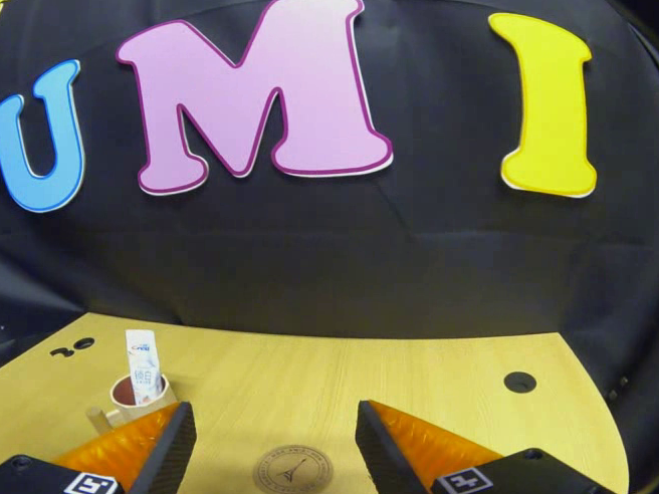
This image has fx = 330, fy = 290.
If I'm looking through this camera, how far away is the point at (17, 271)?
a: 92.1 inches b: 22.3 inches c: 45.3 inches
b: 22.3 inches
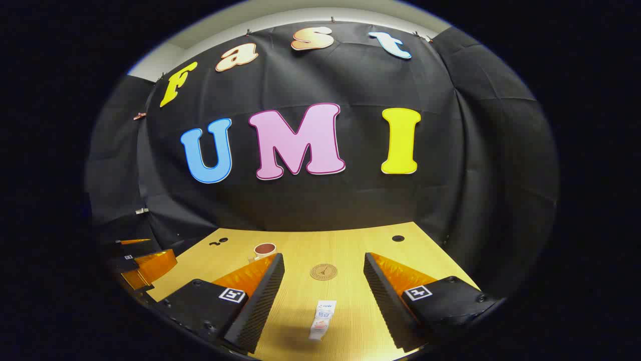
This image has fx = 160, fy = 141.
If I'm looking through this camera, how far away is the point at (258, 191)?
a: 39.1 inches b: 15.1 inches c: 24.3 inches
c: 24.3 inches
